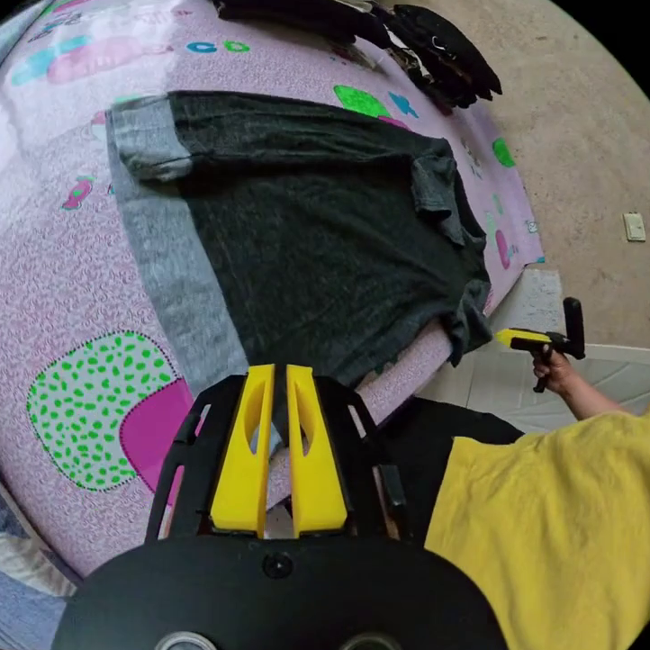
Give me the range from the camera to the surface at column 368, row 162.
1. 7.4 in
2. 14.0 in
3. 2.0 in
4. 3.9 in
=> 2
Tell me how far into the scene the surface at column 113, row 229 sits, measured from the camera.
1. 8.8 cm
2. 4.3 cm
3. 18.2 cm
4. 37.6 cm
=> 3
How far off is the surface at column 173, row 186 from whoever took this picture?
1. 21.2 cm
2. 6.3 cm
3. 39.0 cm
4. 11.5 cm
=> 1
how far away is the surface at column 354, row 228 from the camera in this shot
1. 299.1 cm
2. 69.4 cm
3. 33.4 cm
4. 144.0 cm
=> 3
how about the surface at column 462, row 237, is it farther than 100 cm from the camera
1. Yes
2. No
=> 2
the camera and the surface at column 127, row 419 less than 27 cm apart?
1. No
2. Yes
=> 2
